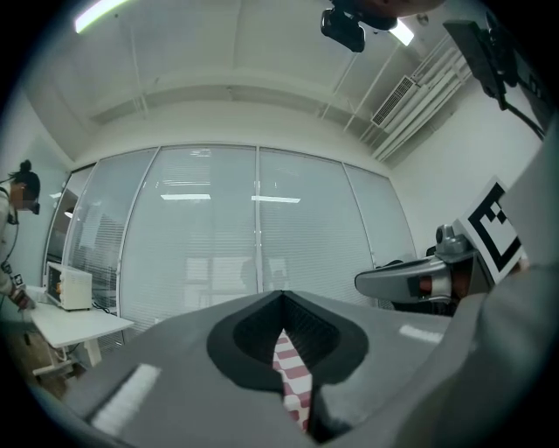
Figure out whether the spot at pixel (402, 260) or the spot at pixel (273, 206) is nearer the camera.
The spot at pixel (273, 206)
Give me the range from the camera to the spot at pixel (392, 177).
Approximately 181 centimetres
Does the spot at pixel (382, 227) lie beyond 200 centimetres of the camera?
No
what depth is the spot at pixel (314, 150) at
Approximately 142 centimetres
